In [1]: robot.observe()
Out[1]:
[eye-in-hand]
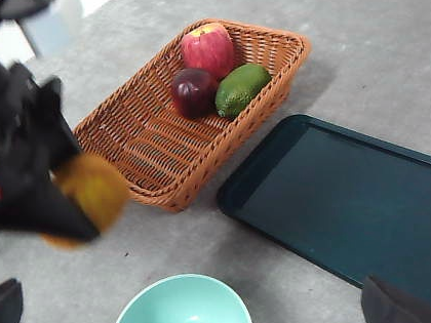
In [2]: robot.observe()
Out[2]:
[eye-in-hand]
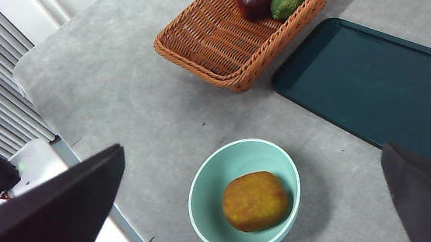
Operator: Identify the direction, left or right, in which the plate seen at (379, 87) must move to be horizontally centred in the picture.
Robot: left
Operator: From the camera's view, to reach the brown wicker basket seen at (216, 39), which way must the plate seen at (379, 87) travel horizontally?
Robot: left
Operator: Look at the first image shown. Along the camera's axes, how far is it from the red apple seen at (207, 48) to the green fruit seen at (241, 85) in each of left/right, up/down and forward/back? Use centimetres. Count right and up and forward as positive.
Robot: (+3.8, -5.7, -4.8)
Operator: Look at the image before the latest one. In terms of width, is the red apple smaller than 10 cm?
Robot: Yes
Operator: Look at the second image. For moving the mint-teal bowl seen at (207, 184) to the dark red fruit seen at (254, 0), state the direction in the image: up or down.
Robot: up
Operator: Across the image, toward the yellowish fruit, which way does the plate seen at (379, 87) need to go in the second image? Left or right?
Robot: left
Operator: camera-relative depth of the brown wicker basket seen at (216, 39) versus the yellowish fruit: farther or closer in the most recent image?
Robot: farther
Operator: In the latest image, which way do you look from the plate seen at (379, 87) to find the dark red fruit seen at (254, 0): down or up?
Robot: up
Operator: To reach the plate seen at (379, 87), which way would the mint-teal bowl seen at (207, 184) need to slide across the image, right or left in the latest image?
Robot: right
